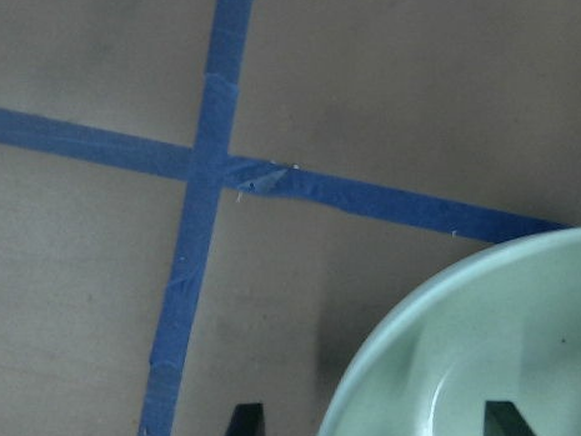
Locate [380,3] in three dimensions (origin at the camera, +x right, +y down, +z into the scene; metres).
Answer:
(0.026, -0.062, 0.168)

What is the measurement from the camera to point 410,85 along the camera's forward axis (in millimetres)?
170

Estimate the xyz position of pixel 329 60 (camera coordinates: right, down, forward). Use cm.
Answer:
(1.1, -4.6, 17.0)

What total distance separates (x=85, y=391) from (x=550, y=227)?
0.15 metres

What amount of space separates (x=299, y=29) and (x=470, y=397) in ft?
0.40

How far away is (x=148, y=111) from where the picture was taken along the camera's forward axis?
0.17 meters

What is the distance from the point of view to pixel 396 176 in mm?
173

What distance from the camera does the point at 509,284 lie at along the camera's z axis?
6.30 inches

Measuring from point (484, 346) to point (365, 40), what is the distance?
98mm

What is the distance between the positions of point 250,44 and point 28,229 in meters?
0.09

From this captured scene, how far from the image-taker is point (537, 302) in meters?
0.17

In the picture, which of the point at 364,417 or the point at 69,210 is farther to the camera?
the point at 69,210

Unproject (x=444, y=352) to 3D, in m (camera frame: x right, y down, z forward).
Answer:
(0.046, 0.041, 0.172)

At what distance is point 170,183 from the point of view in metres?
0.18

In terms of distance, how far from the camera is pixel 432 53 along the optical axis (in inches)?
6.64

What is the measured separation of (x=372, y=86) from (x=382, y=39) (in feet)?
0.05

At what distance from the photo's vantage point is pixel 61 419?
0.19m

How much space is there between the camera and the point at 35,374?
18.5 cm

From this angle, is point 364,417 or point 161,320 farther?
point 161,320

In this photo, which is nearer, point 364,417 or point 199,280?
point 364,417

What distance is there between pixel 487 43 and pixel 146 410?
0.501 ft
